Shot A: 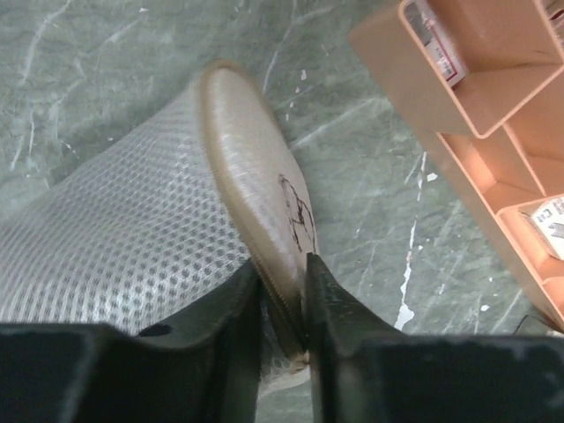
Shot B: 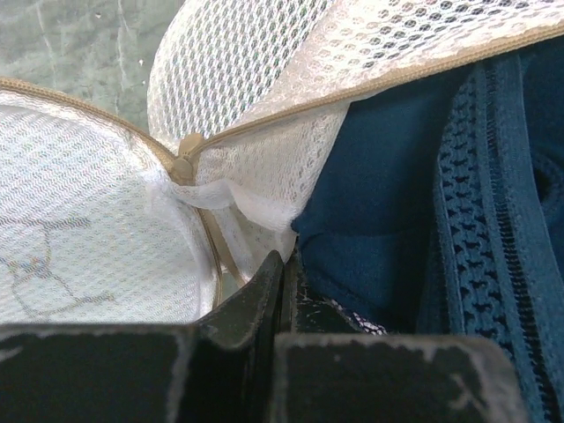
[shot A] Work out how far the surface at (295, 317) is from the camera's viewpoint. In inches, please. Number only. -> 4.8
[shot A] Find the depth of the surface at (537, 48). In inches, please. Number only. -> 7.9
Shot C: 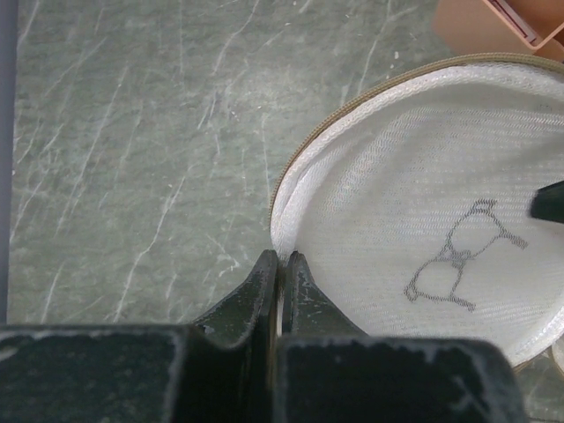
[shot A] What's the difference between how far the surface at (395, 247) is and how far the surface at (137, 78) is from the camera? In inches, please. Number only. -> 2.3
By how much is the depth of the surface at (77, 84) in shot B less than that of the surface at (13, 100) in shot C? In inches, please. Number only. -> 10.1
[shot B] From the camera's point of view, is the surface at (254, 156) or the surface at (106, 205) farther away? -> surface at (106, 205)
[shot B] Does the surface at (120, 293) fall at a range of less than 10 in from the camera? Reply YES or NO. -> YES
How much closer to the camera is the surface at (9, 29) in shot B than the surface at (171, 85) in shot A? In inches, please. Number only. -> 3.8
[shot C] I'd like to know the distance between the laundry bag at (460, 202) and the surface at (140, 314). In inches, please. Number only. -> 13.8
